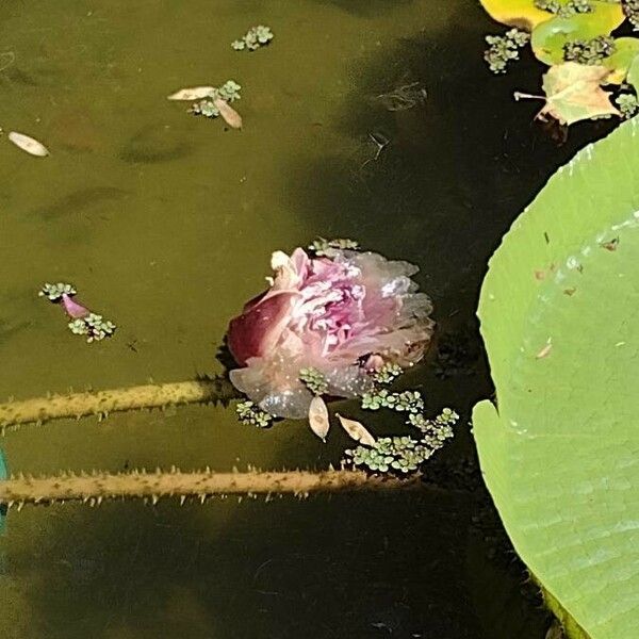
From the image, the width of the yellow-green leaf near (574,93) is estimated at 0.06 metres.
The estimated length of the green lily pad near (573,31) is 0.10 metres.
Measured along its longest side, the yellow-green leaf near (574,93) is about 0.10 metres.
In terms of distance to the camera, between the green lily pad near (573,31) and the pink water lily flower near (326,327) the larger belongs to the green lily pad.
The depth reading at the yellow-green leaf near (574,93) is 1.85 metres.
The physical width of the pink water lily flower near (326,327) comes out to 0.19 metres.
